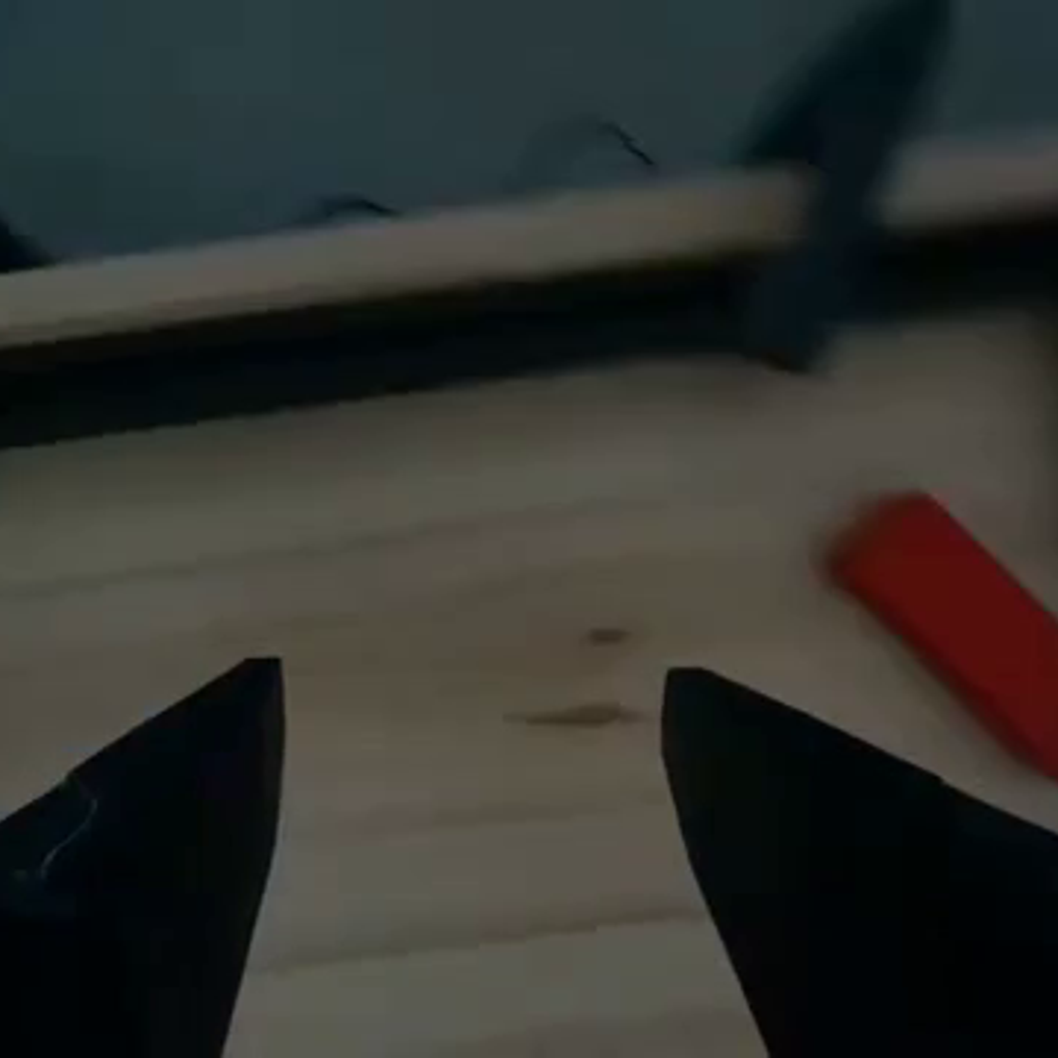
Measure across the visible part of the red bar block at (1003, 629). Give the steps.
Physical size ≈ 2.6 cm
Edges: (952, 683), (1034, 599)
Size in pixels = √((1034 − 952)² + (683 − 599)²) = 117 px
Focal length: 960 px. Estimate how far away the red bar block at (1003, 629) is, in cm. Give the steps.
Distance = focal length × physical size / size in pixels = 960 × 2.6 / 117 = 21.3 cm
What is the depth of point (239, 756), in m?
0.08
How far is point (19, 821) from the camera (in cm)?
6.8
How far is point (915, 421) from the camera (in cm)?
22.9
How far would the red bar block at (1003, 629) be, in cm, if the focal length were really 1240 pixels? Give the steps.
Distance = focal length × physical size / size in pixels = 1240 × 2.6 / 117 = 27.6 cm
